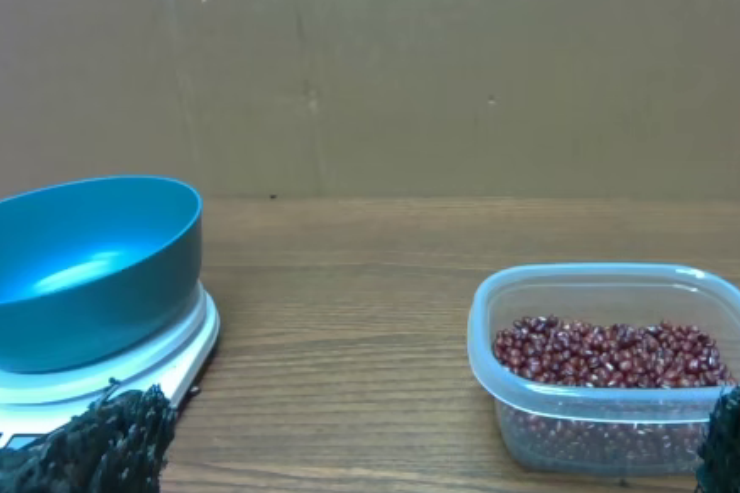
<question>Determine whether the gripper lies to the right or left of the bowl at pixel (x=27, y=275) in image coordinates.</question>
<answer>right</answer>
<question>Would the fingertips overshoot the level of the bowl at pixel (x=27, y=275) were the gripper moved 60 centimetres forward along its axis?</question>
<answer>yes</answer>
